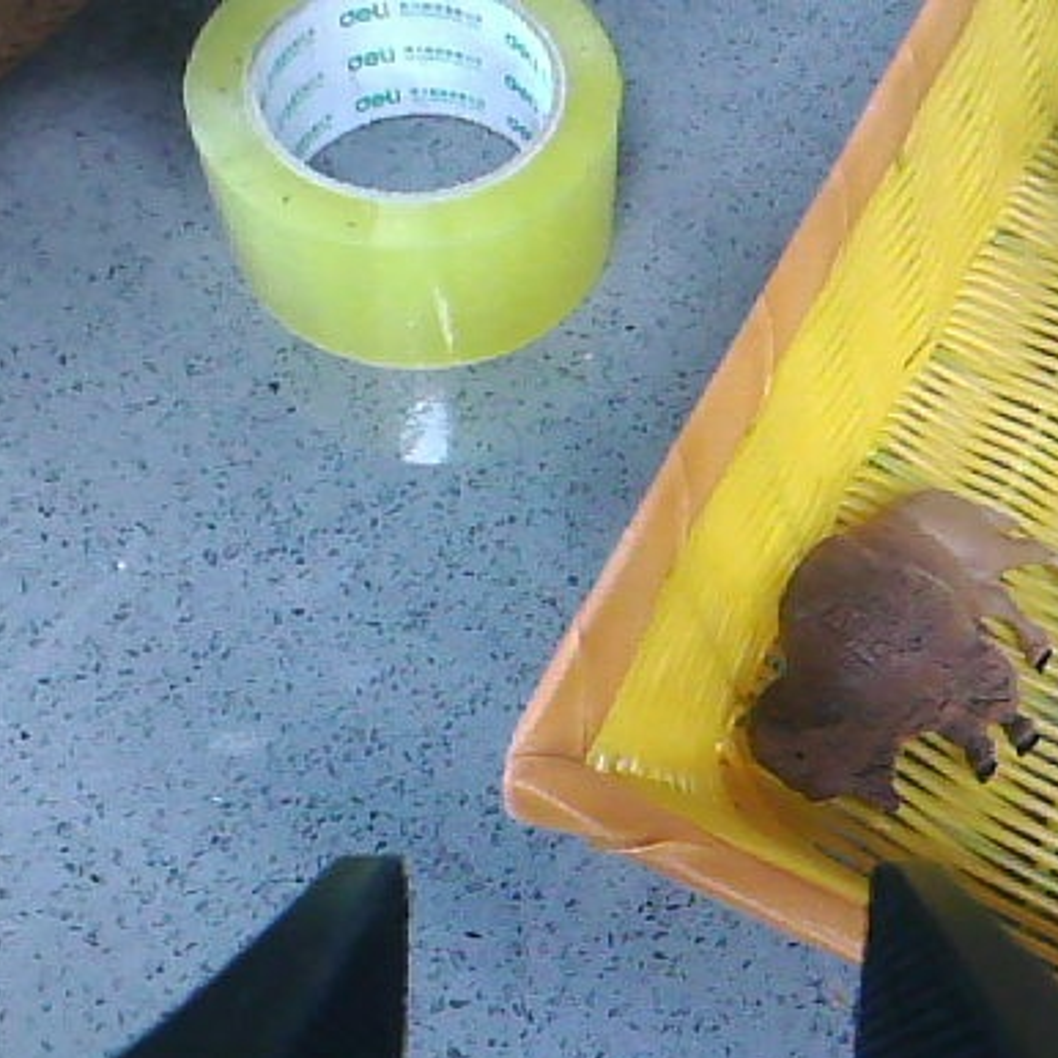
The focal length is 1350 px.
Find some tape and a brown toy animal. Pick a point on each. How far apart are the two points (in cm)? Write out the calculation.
Tape: pixel (448, 275), depth ≈ 33.5 cm
Brown toy animal: pixel (894, 659), depth ≈ 28.7 cm
Offset across the image ≈ 13.8 cm
Depth offset = 33.5 - 28.7 = 4.8 cm
Distance = √(offset across the image² + depth offset²) = √(13.8² + 4.8²) = 14.6 cm
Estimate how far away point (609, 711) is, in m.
0.248
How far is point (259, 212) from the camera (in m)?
0.328
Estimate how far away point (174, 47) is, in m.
0.406
